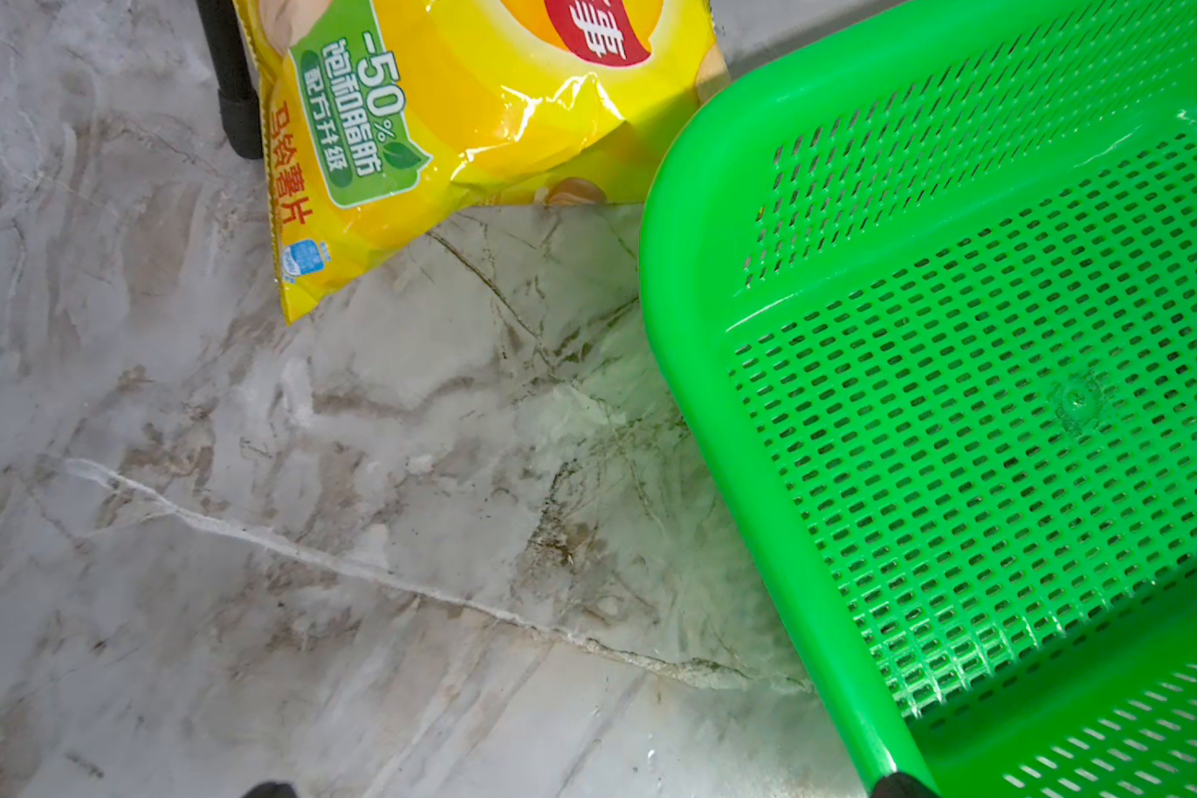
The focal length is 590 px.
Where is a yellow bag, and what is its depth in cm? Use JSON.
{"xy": [482, 66], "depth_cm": 19.1}
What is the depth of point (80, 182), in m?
0.263
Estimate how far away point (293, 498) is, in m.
0.244
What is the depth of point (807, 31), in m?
0.293
